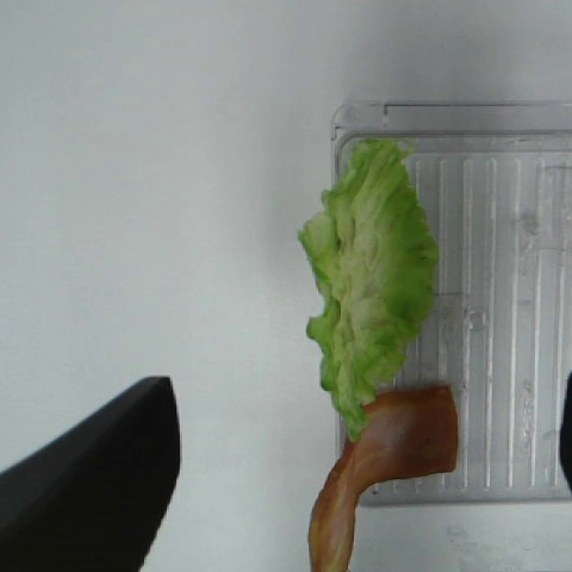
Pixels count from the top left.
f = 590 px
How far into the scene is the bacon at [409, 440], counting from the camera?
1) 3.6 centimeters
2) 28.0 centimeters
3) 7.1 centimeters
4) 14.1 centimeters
2
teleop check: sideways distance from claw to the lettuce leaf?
right 0.2 centimeters
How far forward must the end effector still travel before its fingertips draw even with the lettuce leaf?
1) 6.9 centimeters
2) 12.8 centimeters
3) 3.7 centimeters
2
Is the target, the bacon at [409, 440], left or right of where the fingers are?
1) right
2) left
1
